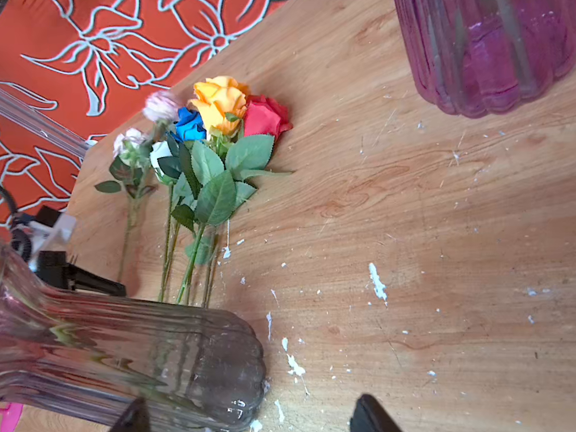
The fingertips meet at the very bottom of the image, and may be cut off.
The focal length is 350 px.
- the vase located at (89, 360) range from camera (metres): 0.20
- lateral move to align with the vase located at (89, 360) (metres; count right as positive): -0.09
